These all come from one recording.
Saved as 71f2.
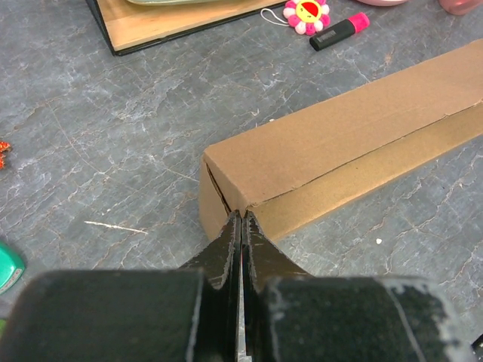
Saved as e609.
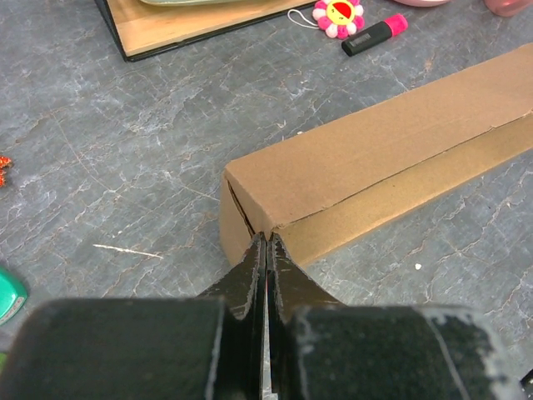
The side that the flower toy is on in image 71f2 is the left.
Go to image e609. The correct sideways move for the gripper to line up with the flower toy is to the left.
